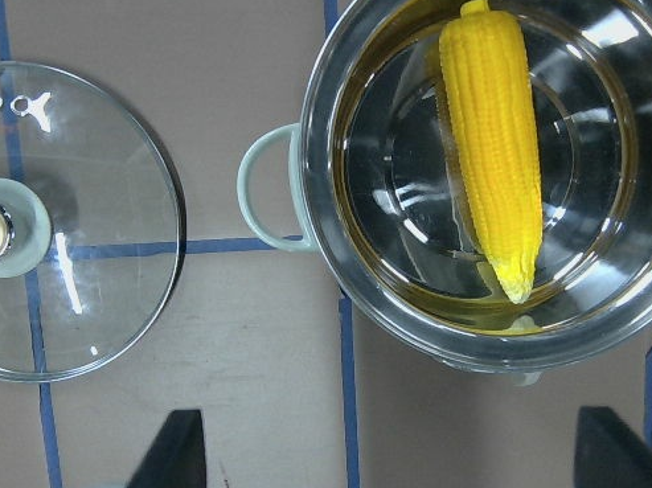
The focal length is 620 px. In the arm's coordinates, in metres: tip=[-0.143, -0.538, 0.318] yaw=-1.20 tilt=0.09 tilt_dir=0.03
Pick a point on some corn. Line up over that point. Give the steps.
Corn: pixel (482, 45)
Where the gripper would land: (362, 306)
Offset right in the picture: about 0.073 m
Offset up in the picture: about 0.147 m
Picture right, in the arm's axes = (cos(yaw), sin(yaw)) = (cos(-1.20), sin(-1.20)) = (0.362, -0.932)
Picture up, in the arm's axes = (-sin(yaw), cos(yaw)) = (0.932, 0.362)
Move = offset right * picture right + offset up * picture up = 0.073 * (0.362, -0.932) + 0.147 * (0.932, 0.362) = (0.163, -0.015) m
New position = tip + move = (-0.143, -0.538) + (0.163, -0.015) = (0.020, -0.553) m
Length of the move = sqrt(0.163^2 + (-0.015)^2) = 0.164 m
Lined up to begin with (within 0.02 m)? 0.164 >= 0.02, so no
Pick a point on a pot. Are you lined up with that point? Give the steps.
Pot: pixel (638, 99)
Where the gripper would land: (362, 306)
Offset right in the picture: about 0.171 m
Offset up in the picture: about 0.117 m
Picture right, in the arm's axes = (cos(yaw), sin(yaw)) = (cos(-1.20), sin(-1.20)) = (0.362, -0.932)
Picture up, in the arm's axes = (-sin(yaw), cos(yaw)) = (0.932, 0.362)
Move = offset right * picture right + offset up * picture up = 0.171 * (0.362, -0.932) + 0.117 * (0.932, 0.362) = (0.171, -0.117) m
New position = tip + move = (-0.143, -0.538) + (0.171, -0.117) = (0.028, -0.655) m
Length of the move = sqrt(0.171^2 + (-0.117)^2) = 0.207 m
Lined up (within 0.02 m)? 0.207 >= 0.02, so no
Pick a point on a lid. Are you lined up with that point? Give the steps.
Lid: pixel (49, 224)
Where the gripper would land: (362, 306)
Offset right in the picture: about -0.214 m
Offset up in the picture: about 0.047 m
Picture right, in the arm's axes = (cos(yaw), sin(yaw)) = (cos(-1.20), sin(-1.20)) = (0.362, -0.932)
Picture up, in the arm's axes = (-sin(yaw), cos(yaw)) = (0.932, 0.362)
Move = offset right * picture right + offset up * picture up = -0.214 * (0.362, -0.932) + 0.047 * (0.932, 0.362) = (-0.034, 0.216) m
New position = tip + move = (-0.143, -0.538) + (-0.034, 0.216) = (-0.177, -0.322) m
Length of the move = sqrt((-0.034)^2 + 0.216^2) = 0.219 m
Lined up (within 0.02 m)? 0.219 >= 0.02, so no
